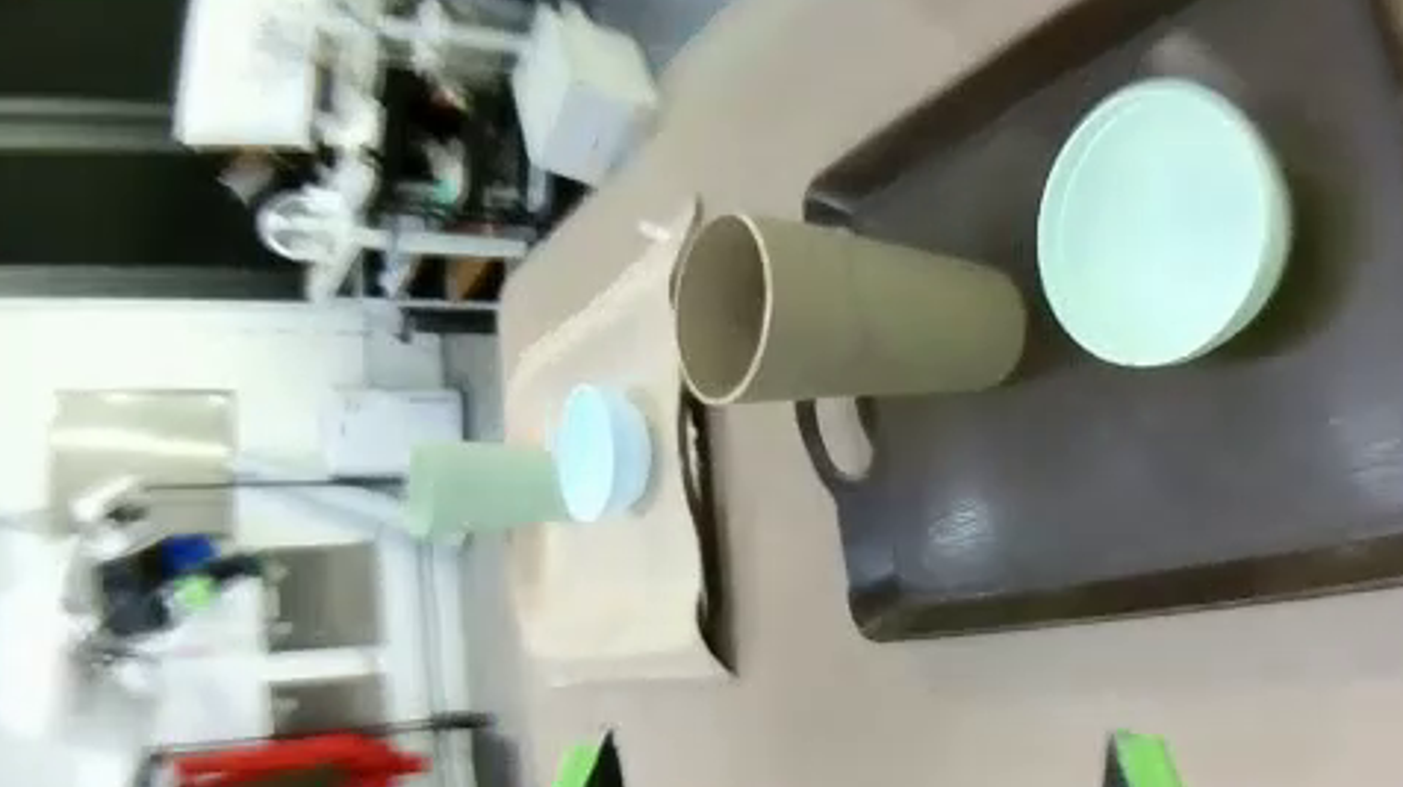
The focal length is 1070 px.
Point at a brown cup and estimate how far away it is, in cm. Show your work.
Pixel: (850, 313)
Endpoints: (848, 228), (848, 396)
Size in the image = 396 − 228 = 168 px
Real size ≈ 7.7 cm
Distance from the camera = focal length × real size ÷ size in the image = 1070 × 7.7 ÷ 168 = 49.0 cm
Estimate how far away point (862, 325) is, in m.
0.468
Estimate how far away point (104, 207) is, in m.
3.304
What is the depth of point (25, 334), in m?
3.183
